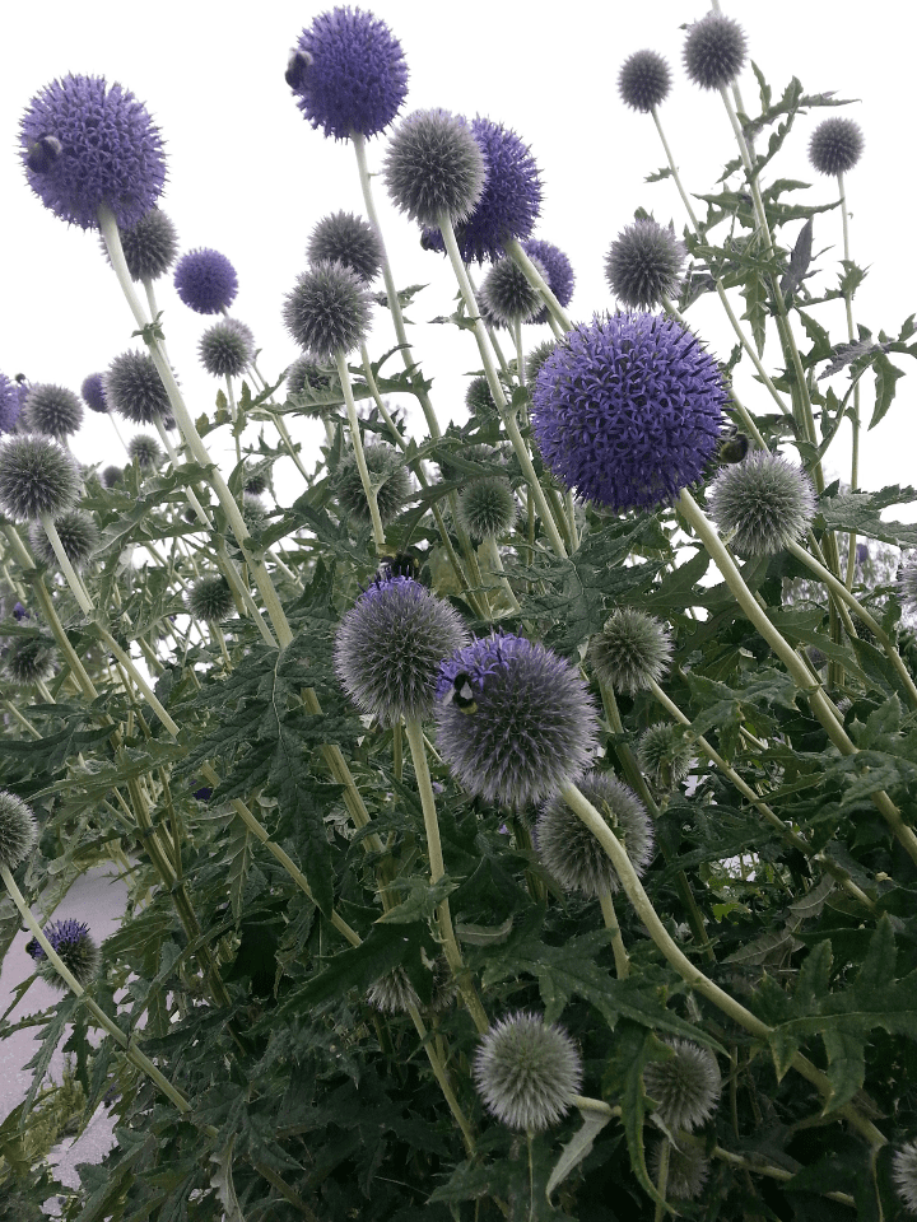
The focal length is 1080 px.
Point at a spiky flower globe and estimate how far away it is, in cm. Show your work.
Position in the image: (629, 410)
Endpoints: (594, 499), (662, 316)
Apparent span = √((662 - 594)² + (499 - 316)²) = 195 px
True span ≈ 5.3 cm
Distance from the camera = focal length × true span / apparent span = 1080 × 5.3 / 195 = 29.4 cm
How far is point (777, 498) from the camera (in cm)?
35.6
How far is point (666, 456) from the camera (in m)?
0.288
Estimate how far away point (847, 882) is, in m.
0.316
